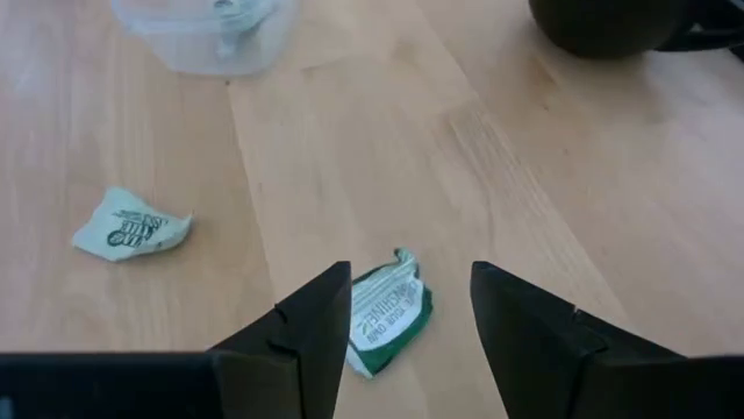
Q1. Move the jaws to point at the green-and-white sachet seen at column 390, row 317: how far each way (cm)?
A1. Left: 0.4 centimetres / down: 4.1 centimetres

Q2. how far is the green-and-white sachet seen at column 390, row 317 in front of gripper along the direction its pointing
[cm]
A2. 3.6 centimetres

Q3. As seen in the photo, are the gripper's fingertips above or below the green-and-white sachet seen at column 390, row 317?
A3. Above

